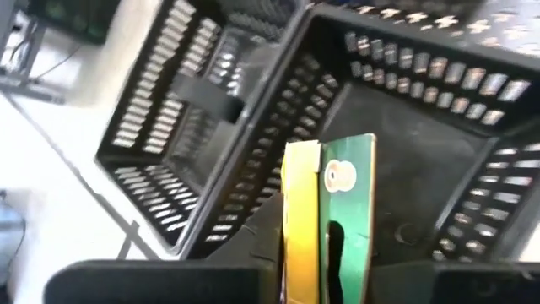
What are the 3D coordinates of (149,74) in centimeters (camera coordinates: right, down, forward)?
(-9.2, -6.0, 20.4)

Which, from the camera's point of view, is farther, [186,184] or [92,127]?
[92,127]

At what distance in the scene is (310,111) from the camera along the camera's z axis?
16.6 centimetres

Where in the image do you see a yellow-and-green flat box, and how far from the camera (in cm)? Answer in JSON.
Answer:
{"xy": [328, 210], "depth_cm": 6.4}

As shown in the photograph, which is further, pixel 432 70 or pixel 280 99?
pixel 280 99

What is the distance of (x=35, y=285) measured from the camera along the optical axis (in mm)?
2107

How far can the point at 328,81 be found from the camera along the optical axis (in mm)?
161

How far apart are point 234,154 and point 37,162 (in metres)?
2.959

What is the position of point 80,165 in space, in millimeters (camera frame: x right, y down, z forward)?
(-1438, 77, 2033)

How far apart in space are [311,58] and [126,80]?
0.137 metres

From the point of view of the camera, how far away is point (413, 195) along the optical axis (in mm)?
147

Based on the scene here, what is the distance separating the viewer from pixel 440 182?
141 millimetres

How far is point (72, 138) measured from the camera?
212.1 centimetres

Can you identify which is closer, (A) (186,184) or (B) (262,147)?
(B) (262,147)

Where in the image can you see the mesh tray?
(405, 110)

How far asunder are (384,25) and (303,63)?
4.2 cm

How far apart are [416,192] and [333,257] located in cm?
10.5

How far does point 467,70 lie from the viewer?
104 millimetres

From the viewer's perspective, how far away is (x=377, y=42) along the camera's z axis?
12.1 cm
